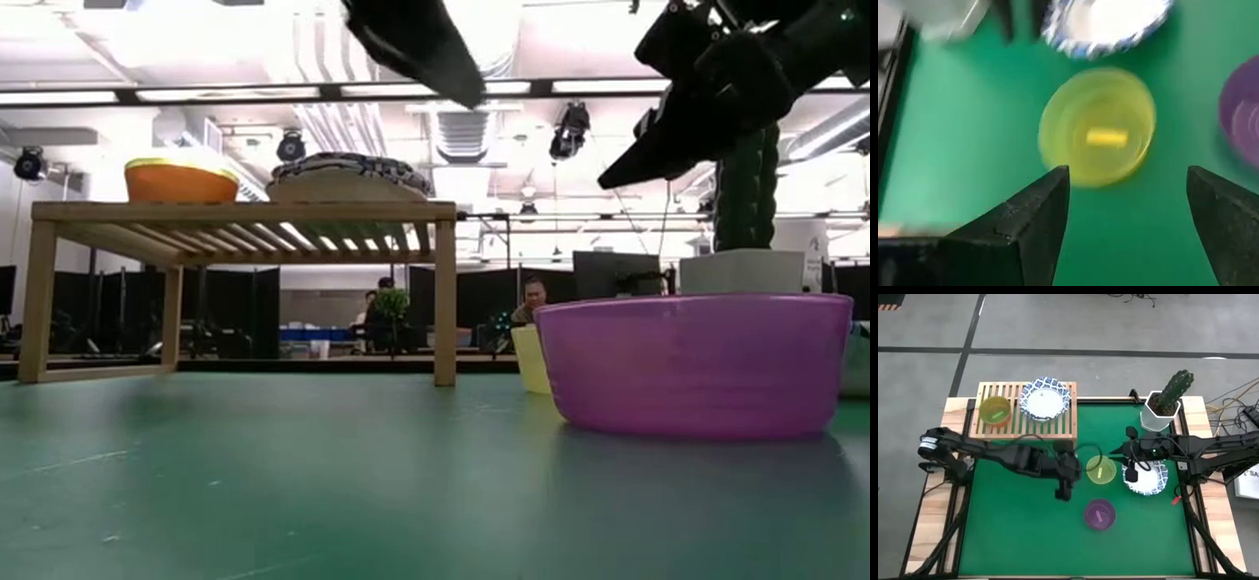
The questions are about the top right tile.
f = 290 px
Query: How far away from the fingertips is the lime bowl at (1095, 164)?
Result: around 0.198 m
